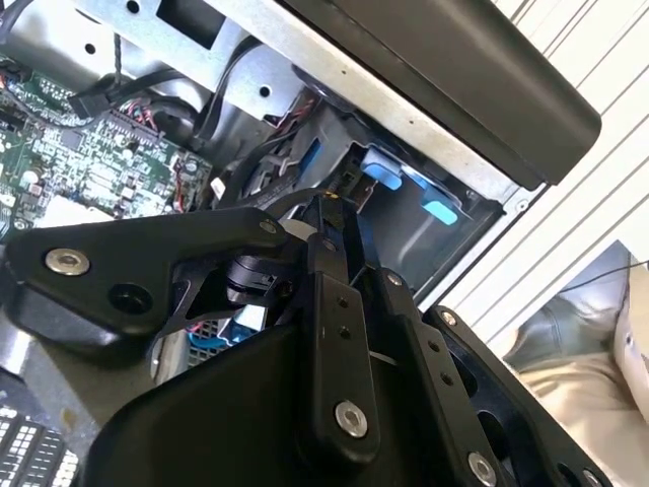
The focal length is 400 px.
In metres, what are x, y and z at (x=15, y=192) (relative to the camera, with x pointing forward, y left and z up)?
(0.269, 0.208, 0.034)

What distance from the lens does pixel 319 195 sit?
14.7 cm

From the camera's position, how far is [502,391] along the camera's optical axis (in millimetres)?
96

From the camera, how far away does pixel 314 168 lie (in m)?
0.171

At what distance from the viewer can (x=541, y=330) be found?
70.9 cm

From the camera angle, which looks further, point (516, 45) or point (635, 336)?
point (635, 336)

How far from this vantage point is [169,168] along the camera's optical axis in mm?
274

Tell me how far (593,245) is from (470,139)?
1.191 ft

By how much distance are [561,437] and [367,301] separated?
0.055 meters

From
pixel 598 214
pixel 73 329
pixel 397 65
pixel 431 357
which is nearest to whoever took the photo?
pixel 73 329

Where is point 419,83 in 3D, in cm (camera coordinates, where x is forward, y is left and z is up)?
(12.5, -3.0, 5.0)

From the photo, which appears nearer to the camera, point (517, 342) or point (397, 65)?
point (397, 65)

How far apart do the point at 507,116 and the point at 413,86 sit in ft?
0.117

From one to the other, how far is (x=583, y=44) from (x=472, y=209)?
0.225 m

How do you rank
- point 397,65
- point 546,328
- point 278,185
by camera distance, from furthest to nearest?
point 546,328
point 278,185
point 397,65

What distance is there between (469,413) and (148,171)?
10.33 inches

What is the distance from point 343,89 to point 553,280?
1.330 ft

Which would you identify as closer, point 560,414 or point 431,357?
point 431,357

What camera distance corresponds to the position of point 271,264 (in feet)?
0.353

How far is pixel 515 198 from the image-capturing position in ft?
0.510

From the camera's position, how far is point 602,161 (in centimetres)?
35.7

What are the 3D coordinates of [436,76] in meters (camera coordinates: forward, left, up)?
(0.124, -0.035, 0.051)

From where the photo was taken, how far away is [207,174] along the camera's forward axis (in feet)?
0.934
